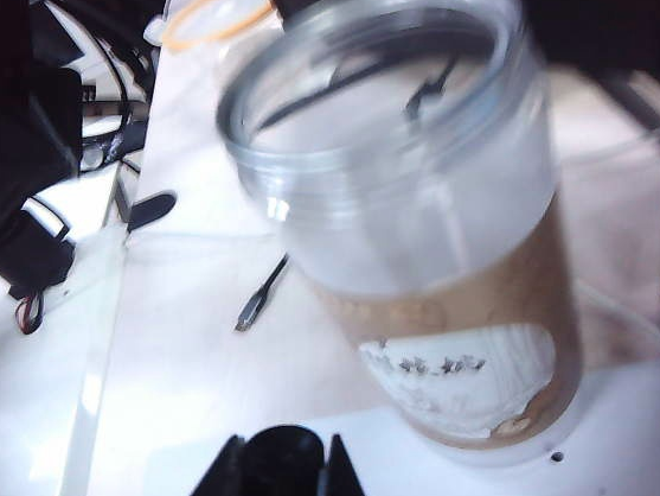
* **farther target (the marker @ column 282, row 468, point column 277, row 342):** Point column 277, row 342
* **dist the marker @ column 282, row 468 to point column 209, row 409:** 28 centimetres
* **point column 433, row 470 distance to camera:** 27 centimetres
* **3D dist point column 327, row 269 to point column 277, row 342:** 21 centimetres
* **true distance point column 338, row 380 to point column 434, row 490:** 9 centimetres
